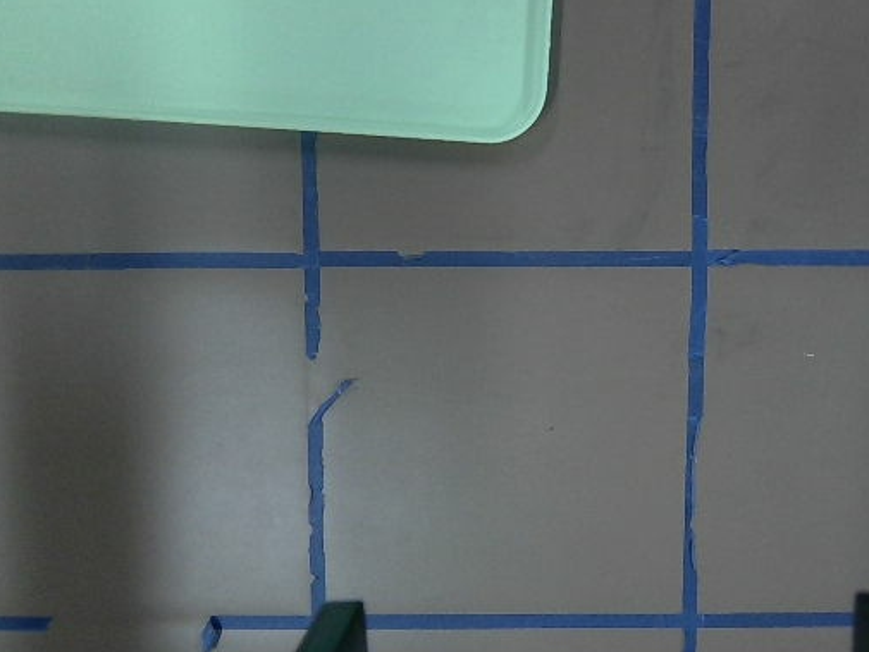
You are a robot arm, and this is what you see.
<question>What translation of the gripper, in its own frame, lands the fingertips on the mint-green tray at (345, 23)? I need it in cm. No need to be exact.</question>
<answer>13 centimetres left, then 20 centimetres up, then 33 centimetres forward</answer>
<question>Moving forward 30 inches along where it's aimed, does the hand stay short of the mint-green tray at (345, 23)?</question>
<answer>nope</answer>
